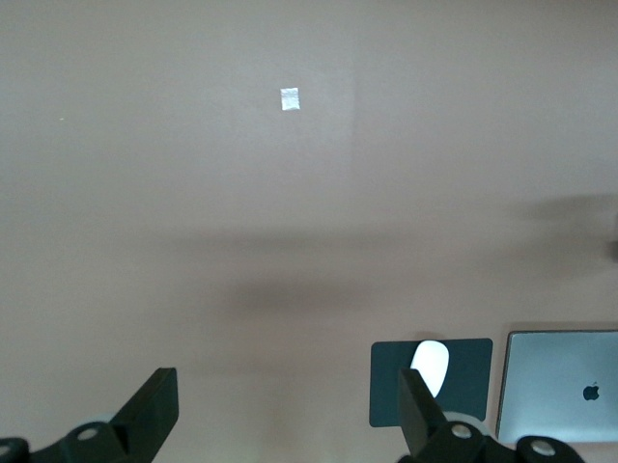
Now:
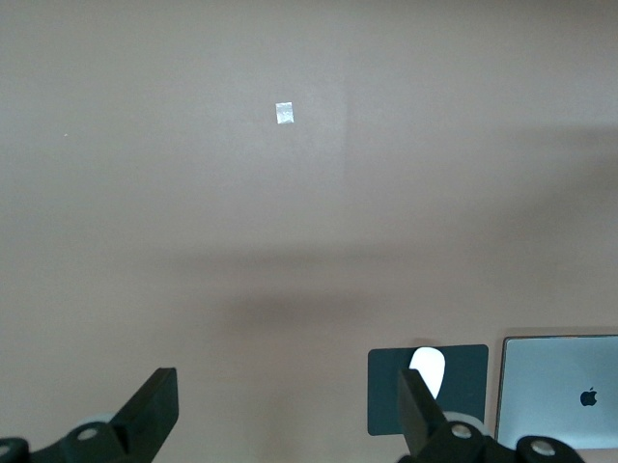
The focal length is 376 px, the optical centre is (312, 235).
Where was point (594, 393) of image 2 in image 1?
[597, 387]
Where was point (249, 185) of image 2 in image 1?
[252, 174]
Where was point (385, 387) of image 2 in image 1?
[388, 380]
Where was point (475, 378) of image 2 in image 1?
[478, 372]
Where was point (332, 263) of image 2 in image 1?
[337, 255]
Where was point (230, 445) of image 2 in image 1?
[231, 435]
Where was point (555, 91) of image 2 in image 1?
[570, 80]
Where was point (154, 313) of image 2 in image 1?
[155, 304]
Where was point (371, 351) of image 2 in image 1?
[374, 344]
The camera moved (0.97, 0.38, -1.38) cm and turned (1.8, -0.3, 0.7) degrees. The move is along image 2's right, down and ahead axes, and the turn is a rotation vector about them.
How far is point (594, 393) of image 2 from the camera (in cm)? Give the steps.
Match in image 1: (597, 387)
Lens distortion: small
Corrected for the turn = (597, 387) rotated by (-1.8, 0.3, -0.7) degrees = (606, 398)
Shift in x = 606 − 594 = 12 px
Pixels from centre = 606 − 312 = 294 px
Depth = (focal length × move right − pixels from centre × move ahead) / shift = (376 × 0.97 − 294 × (-1.38)) / 12 = (364.72 − (-405.72)) / 12 = 770.44 / 12 = 64.2 cm
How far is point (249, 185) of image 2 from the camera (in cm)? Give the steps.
Match in image 1: (252, 174)
Lens distortion: small
Corrected for the turn = (252, 174) rotated by (-1.8, 0.3, -0.7) degrees = (254, 187)
Shift in x = 254 − 249 = 5 px, too small to triangulate
Depth by eye ≈ 57.1 cm
